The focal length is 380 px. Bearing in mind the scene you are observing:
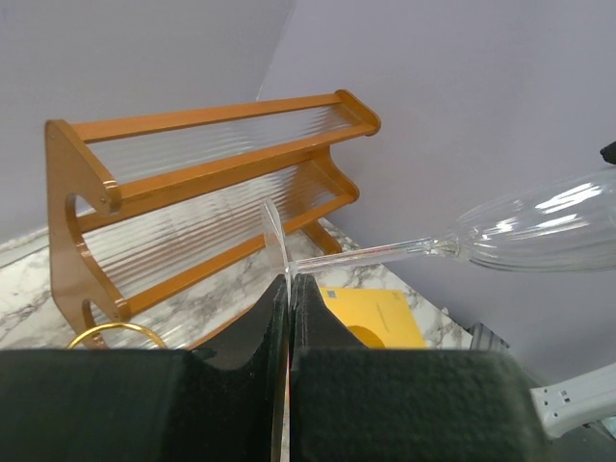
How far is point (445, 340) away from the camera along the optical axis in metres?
0.82

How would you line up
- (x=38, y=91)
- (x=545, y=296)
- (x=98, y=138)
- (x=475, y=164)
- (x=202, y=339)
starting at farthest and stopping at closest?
1. (x=545, y=296)
2. (x=475, y=164)
3. (x=202, y=339)
4. (x=38, y=91)
5. (x=98, y=138)

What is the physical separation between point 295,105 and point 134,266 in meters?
0.37

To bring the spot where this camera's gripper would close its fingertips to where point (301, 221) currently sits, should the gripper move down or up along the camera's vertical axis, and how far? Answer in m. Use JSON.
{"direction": "up", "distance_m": 0.042}

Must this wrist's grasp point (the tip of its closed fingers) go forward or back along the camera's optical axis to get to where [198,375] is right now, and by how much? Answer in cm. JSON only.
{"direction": "back", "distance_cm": 11.3}

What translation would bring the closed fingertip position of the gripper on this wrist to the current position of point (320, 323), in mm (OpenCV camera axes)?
(9, 3, -56)

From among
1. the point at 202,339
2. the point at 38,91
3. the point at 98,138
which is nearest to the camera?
the point at 98,138

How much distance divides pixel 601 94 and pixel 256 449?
767 millimetres

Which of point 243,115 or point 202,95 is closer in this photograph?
point 243,115

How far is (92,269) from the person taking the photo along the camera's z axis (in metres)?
0.40

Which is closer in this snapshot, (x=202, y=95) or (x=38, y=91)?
(x=38, y=91)

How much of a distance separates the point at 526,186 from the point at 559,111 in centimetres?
14.2

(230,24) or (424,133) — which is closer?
(230,24)

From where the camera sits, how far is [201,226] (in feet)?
2.41

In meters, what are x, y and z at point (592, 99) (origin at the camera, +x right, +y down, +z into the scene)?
(0.461, -0.224, 0.612)

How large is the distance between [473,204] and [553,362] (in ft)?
1.39

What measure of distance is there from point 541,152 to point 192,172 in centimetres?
62.3

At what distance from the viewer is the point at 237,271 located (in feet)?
2.30

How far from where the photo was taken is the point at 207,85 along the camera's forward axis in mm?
720

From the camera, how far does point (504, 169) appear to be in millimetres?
723

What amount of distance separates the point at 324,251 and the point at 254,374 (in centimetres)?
78.5

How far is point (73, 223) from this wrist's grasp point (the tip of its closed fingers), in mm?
348

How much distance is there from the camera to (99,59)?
1.613 ft

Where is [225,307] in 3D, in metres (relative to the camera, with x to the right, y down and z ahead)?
(-0.146, 0.121, 0.640)

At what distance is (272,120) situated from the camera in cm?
56.5

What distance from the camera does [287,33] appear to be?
808 millimetres

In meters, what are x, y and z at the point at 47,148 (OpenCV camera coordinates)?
(-0.251, -0.083, 0.354)
